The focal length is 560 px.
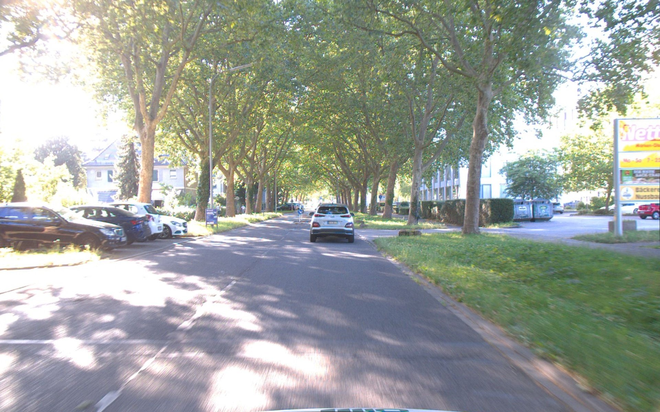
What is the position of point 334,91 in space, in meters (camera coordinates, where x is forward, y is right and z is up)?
(51.25, -0.12, 9.80)

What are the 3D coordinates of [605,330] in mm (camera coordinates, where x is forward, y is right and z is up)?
(5862, 2849, -1292)

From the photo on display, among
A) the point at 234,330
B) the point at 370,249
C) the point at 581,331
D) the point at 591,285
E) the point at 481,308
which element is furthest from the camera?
the point at 370,249

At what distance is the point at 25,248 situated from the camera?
1593 cm

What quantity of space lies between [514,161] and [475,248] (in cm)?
6345

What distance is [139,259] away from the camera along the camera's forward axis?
50.3 feet

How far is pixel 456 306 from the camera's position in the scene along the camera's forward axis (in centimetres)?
865

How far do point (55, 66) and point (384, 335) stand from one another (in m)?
20.1

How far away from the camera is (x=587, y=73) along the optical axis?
26.1 metres

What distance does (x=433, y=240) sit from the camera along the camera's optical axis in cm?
2127

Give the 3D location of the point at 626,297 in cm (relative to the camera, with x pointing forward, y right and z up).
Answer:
(797, 418, -130)

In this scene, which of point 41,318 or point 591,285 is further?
point 591,285

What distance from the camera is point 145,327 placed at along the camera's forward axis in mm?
6898

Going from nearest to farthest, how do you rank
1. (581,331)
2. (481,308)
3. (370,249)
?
(581,331)
(481,308)
(370,249)

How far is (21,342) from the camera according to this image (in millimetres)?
6209

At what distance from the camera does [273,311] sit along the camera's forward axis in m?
7.95

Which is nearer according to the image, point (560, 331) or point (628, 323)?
point (560, 331)

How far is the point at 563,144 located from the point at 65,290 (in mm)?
57545

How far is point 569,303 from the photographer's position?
7.48 m

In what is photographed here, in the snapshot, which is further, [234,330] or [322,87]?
[322,87]

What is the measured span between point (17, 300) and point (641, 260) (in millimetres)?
12250

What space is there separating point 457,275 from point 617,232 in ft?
48.4

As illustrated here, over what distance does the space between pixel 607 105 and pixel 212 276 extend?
876 inches
